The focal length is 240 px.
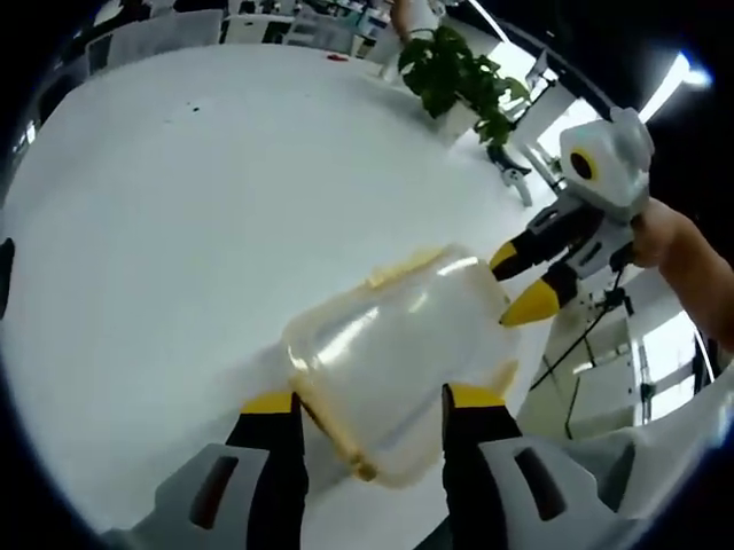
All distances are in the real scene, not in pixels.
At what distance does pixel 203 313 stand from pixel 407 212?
26.0 centimetres

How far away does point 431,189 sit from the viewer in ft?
1.217

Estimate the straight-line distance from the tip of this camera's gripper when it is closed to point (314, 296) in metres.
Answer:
0.092

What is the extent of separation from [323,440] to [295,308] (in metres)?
0.105

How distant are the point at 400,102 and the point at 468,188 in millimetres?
363

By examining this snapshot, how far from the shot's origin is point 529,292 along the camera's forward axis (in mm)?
155

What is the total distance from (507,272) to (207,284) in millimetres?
262

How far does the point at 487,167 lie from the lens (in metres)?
0.613

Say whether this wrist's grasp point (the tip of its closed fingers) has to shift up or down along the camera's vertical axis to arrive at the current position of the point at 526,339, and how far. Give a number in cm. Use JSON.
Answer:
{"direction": "down", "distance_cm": 4.8}

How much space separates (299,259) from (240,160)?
0.147 metres

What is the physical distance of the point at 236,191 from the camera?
20.6cm

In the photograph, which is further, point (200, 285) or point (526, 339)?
point (526, 339)

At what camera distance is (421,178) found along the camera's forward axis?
374 mm

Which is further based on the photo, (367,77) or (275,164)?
(367,77)

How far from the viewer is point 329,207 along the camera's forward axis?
0.822ft

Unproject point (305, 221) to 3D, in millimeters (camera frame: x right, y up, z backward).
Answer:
(-66, 53, -228)

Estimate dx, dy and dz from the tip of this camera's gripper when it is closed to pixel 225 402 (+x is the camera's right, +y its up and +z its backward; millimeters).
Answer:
(-98, -36, -2)

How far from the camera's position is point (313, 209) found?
239 millimetres

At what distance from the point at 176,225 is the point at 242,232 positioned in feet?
0.223

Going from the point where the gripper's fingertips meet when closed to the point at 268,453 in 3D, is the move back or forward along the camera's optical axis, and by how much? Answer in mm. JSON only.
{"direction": "back", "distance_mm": 70}

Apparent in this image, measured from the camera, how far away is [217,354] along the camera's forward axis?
13.9cm

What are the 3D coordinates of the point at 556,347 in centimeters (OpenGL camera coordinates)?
(179.3, -70.0, -179.9)

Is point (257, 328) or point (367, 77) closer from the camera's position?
point (257, 328)

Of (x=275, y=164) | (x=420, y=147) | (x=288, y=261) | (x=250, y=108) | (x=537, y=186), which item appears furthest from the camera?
(x=537, y=186)

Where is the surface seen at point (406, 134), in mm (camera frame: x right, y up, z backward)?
(70, 297, -447)

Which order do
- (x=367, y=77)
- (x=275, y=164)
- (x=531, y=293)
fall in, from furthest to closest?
(x=367, y=77), (x=275, y=164), (x=531, y=293)

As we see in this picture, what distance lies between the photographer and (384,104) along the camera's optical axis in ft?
1.638
